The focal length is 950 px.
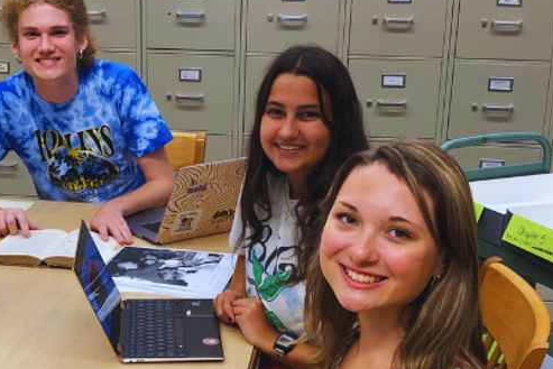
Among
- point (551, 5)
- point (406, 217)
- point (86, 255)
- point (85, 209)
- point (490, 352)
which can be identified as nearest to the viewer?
point (406, 217)

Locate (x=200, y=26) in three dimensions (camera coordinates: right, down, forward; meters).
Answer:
(-0.30, -0.62, 3.76)

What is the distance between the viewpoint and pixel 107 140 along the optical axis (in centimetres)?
263

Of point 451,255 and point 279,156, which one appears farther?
point 279,156

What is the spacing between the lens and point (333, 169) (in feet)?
6.06

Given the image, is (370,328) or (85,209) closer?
(370,328)

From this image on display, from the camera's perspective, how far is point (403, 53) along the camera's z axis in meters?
3.75

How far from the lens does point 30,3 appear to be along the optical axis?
248cm

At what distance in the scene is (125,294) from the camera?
1.93 meters

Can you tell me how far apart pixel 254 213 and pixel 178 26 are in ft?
6.50

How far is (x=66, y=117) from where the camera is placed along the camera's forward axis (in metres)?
2.58

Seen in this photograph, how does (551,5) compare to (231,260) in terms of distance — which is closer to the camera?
(231,260)

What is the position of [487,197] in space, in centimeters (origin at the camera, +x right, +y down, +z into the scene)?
(54, 4, 259)

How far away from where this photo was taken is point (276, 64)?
186 centimetres

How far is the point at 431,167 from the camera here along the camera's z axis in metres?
1.21

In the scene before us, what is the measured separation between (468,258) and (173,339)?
0.68 m

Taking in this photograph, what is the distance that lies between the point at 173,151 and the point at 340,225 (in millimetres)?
1757

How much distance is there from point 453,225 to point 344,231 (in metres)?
0.13

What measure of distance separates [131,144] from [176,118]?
1.25 metres

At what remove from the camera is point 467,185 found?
4.05 ft

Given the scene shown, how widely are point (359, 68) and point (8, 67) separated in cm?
140

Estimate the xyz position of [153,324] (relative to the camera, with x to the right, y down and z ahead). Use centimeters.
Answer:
(-23, 26, 177)

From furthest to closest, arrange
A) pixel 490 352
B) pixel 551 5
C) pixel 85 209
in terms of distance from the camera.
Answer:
pixel 551 5 → pixel 85 209 → pixel 490 352
